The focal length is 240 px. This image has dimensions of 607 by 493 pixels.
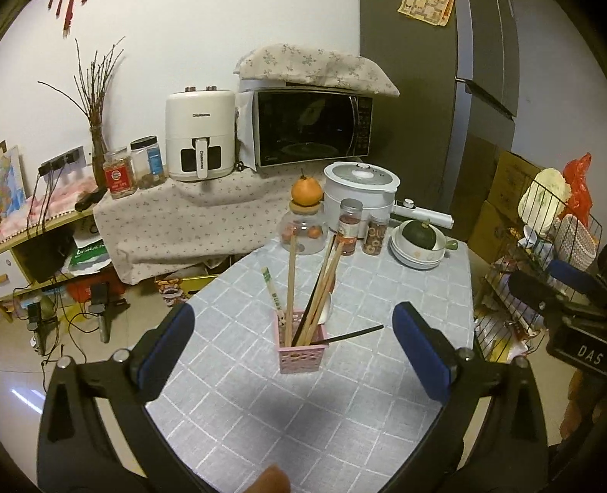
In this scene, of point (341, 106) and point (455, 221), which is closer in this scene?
point (341, 106)

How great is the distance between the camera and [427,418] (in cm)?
28.1

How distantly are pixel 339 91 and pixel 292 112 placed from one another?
0.187 meters

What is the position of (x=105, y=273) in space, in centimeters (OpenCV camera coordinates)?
(-73.8, 11.2, 64.7)

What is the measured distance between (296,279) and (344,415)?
1.087 ft

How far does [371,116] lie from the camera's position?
0.760m

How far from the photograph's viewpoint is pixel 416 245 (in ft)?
1.851

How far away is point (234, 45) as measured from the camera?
65.7 centimetres

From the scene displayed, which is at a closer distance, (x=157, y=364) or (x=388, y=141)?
(x=157, y=364)

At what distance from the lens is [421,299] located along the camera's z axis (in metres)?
0.512

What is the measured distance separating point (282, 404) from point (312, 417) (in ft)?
0.176

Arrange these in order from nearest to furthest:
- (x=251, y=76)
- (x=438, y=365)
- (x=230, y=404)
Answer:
(x=438, y=365) → (x=230, y=404) → (x=251, y=76)

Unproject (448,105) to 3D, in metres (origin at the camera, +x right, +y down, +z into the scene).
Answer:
(0.531, -0.498, 0.615)

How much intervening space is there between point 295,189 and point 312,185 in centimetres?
4.4

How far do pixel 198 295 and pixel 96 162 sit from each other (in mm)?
675

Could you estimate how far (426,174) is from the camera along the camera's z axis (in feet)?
2.712

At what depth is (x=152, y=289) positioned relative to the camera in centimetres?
81.2

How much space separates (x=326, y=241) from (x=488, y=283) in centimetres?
56.7

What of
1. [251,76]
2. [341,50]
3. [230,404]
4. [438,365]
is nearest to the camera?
[438,365]

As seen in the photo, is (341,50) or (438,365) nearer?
(438,365)

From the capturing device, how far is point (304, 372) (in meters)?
0.371

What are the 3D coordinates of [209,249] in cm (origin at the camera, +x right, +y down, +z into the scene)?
(-31.4, 1.2, 74.4)

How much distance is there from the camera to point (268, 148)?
66.4cm
